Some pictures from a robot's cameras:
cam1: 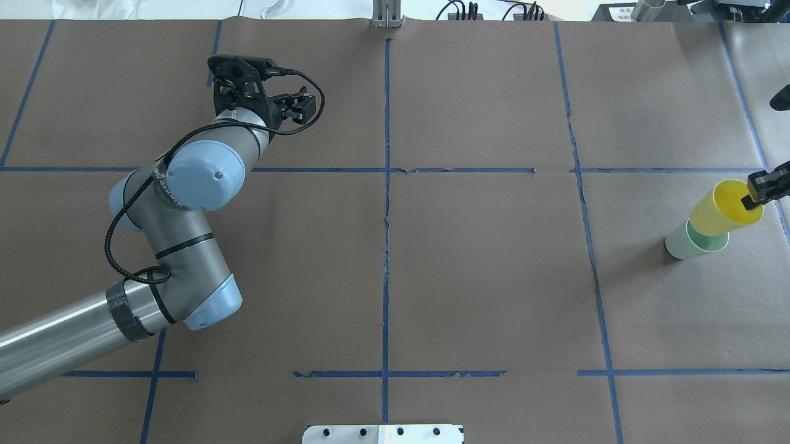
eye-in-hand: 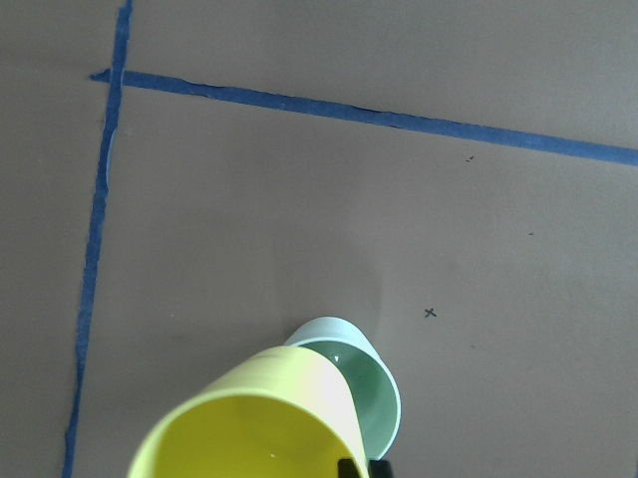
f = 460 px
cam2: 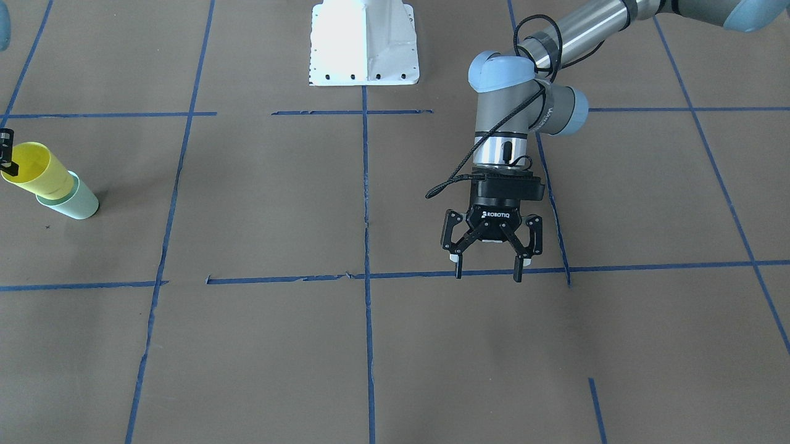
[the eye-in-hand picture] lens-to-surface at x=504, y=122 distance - 30.1 cm
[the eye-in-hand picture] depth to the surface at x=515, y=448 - 31.9 cm
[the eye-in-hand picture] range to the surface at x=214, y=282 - 31.7 cm
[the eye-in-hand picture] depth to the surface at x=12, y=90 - 31.1 cm
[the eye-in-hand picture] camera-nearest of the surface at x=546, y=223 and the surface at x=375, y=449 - the surface at x=375, y=449
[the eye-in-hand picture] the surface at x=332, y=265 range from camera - 31.3 cm
